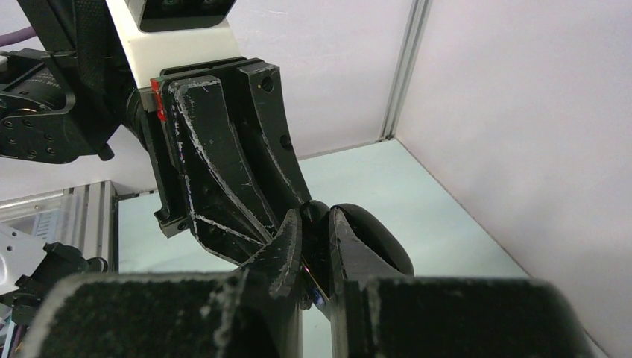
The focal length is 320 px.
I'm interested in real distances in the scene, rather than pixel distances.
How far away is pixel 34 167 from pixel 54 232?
0.143 m

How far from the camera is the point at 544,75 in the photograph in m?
0.524

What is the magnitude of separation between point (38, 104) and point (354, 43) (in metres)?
0.643

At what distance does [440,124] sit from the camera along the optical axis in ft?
2.494

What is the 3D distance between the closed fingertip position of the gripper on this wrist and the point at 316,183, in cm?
61.0

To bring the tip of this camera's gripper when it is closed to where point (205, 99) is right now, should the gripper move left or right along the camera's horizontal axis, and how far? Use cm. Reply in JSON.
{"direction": "left", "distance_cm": 5.1}

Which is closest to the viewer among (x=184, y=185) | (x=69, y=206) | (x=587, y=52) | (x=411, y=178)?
(x=184, y=185)

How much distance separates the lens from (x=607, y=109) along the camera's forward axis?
0.456m

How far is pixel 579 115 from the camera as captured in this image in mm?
490

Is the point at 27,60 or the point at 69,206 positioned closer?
the point at 27,60

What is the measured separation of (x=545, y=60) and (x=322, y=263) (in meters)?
0.580

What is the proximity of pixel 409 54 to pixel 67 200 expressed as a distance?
83.5 cm

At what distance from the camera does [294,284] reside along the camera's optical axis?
7.2cm

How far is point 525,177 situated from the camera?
23.22 inches

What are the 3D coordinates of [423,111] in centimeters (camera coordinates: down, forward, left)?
(-17.3, 80.5, -26.4)

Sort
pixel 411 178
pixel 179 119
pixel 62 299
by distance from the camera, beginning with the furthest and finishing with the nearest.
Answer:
pixel 411 178 > pixel 179 119 > pixel 62 299

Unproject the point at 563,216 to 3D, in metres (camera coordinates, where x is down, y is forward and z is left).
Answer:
(0.062, 0.542, -0.419)

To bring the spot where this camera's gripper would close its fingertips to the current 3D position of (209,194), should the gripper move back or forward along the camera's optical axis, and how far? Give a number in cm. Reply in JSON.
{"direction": "forward", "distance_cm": 2.6}

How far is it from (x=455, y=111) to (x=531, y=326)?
755mm

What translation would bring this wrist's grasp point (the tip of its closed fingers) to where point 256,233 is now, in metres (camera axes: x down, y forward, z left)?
(0.010, 0.018, 0.032)

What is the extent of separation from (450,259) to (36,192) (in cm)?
86.4

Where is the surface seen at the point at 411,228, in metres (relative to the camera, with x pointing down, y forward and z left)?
(0.102, 0.679, -0.197)

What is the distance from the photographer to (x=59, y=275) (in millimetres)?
408

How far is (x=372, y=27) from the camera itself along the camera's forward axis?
72.2 cm

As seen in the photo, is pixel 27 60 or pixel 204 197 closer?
pixel 204 197

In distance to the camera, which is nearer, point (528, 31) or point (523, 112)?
point (528, 31)

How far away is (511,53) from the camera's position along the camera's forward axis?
1.858 feet
